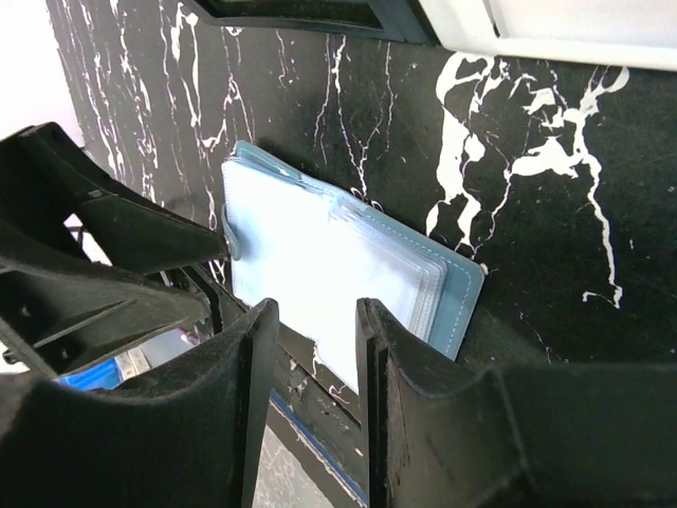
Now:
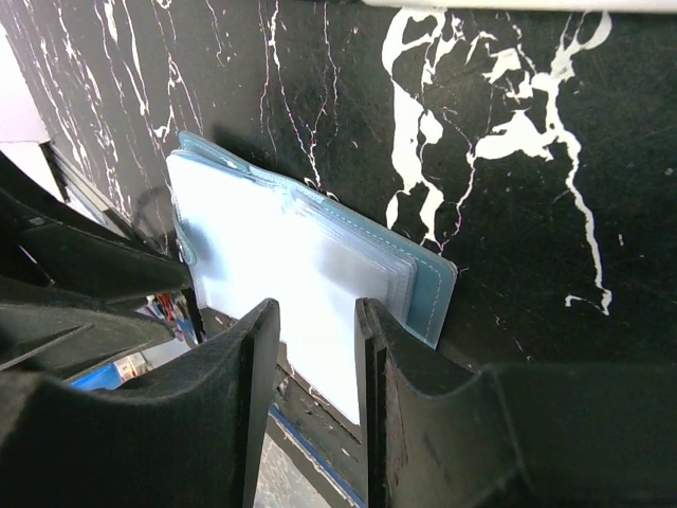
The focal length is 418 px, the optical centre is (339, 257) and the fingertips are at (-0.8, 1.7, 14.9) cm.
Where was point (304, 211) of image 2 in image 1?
[347, 216]
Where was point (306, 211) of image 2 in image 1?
[349, 216]
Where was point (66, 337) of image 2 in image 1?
[109, 311]
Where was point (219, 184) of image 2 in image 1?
[271, 189]
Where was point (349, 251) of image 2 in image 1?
[387, 252]
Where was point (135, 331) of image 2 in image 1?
[174, 307]
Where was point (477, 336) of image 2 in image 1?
[502, 329]
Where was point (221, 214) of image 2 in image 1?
[269, 217]
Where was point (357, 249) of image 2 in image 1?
[394, 251]
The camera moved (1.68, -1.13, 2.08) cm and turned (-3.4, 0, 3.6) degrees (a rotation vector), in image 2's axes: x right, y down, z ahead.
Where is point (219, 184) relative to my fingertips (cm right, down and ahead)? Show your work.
Match in image 1: (271, 189)
Lens distortion: small
Corrected for the turn = (271, 189) rotated by (3.4, 0, -3.6) degrees = (265, 168)
Shift in x = 265 - 219 = 46 px
Pixels from centre = 265 - 339 = -74 px
Depth = (focal length * move right - pixels from centre * move ahead) / shift = (418 * 1.68 - (-74) * 2.08) / 46 = (702.24 - (-153.92)) / 46 = 856.16 / 46 = 18.6 cm
Right of the camera = (x - centre x) * depth / focal length = (219 - 339) * 18.6 / 418 = -5.3 cm
Down from the camera = (y - centre y) * depth / focal length = (184 - 257) * 18.6 / 418 = -3.2 cm
From the fingertips = (right, down, depth) - fingertips = (-5.3, -3.2, 18.6) - (-0.8, 1.7, 14.9) = (-4.5, -4.9, 3.7) cm
Between the fingers? no
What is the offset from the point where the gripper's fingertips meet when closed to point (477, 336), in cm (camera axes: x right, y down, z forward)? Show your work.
Match in image 1: (502, 329)
Lens distortion: small
Corrected for the turn = (502, 329) rotated by (3.4, 0, -3.6) degrees = (504, 293)
Shift in y = 293 - 336 = -43 px
Pixels from centre = 293 - 257 = 36 px
Depth = (focal length * move down - pixels from centre * move ahead) / shift = (418 * (-1.13) - 36 * 2.08) / (-43) = (-472.34 - 74.88) / (-43) = -547.22 / (-43) = 12.7 cm
Right of the camera = (x - centre x) * depth / focal length = (477 - 339) * 12.7 / 418 = 4.2 cm
Down from the camera = (y - centre y) * depth / focal length = (336 - 257) * 12.7 / 418 = 2.4 cm
From the fingertips = (right, down, depth) - fingertips = (4.2, 2.4, 12.7) - (-0.8, 1.7, 14.9) = (5.0, 0.7, -2.2) cm
Between the fingers? maybe
